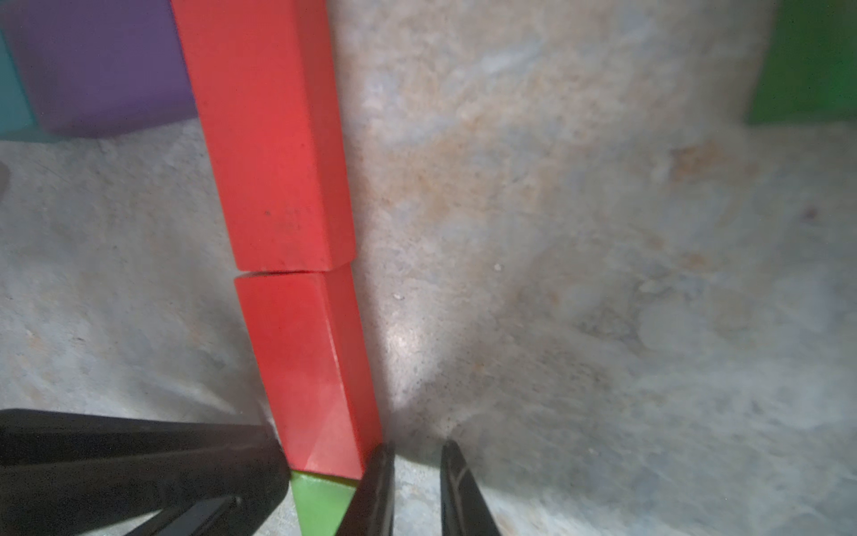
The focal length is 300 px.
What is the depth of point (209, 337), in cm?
11.7
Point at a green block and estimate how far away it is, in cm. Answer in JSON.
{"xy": [322, 494], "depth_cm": 9.9}
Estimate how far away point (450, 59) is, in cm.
6.7
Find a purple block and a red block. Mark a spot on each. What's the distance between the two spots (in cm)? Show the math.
Purple block: pixel (96, 52), depth: about 7.2 cm
Red block: pixel (257, 45), depth: about 6.1 cm
Offset across the image: about 4.5 cm
Depth offset = 7.2 - 6.1 = 1.1 cm
Total distance = sqrt(offset across the image^2 + depth offset^2) = sqrt(4.5^2 + 1.1^2) = 4.6 cm
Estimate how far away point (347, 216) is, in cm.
7.6
